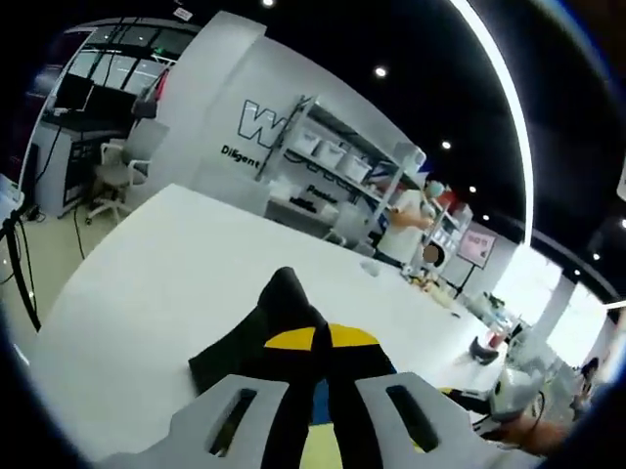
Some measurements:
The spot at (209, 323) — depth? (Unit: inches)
It's 11.5 in away.
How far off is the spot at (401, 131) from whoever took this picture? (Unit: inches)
The camera is 122.3 in from the spot at (401, 131).
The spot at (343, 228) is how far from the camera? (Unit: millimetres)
Looks like 2445 mm.
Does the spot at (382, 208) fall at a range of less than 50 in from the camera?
No.
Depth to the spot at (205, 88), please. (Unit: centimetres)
Roughly 155.7 cm from the viewpoint.
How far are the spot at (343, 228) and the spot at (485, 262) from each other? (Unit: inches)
Straight line: 65.8 in.
